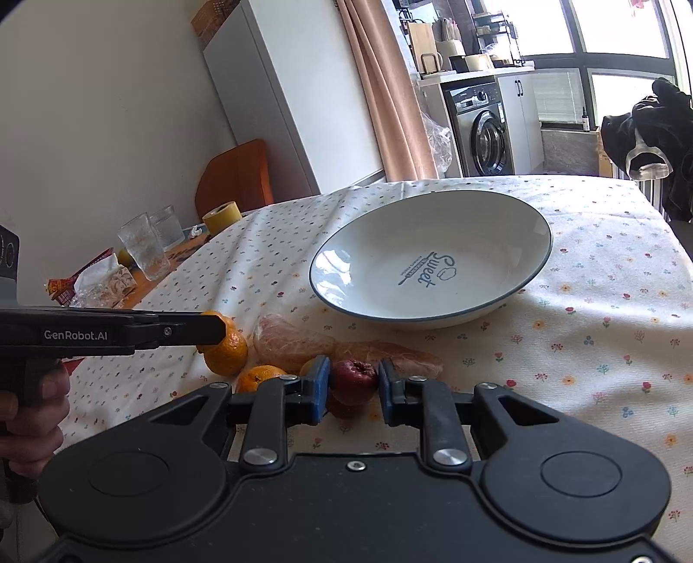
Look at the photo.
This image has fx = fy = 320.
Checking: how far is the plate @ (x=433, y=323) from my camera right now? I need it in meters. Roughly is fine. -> Somewhere near 0.19 meters.
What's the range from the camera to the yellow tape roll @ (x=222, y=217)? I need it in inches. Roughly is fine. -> It's 24 inches away.
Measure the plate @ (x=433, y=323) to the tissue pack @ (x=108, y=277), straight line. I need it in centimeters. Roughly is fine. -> Best guess: 66 centimeters.
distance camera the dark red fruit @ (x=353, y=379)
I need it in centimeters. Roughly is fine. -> I'd say 12 centimeters.
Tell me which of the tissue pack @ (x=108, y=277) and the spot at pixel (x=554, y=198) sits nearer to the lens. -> It's the spot at pixel (x=554, y=198).
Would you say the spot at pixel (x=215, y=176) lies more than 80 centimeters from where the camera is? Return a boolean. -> true
